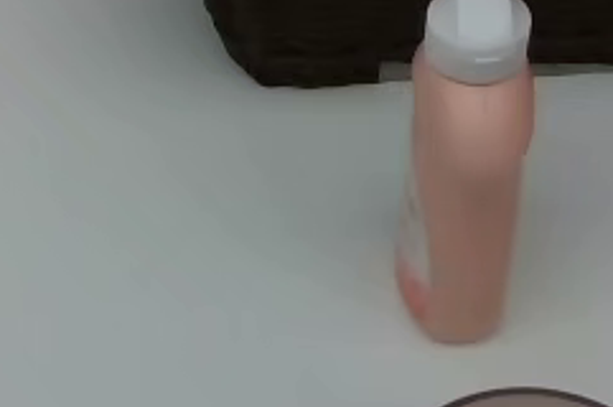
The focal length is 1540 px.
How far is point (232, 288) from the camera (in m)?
0.485
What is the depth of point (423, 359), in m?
0.468
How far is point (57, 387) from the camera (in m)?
0.460
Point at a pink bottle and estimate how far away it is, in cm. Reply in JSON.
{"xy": [471, 75], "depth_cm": 40.7}
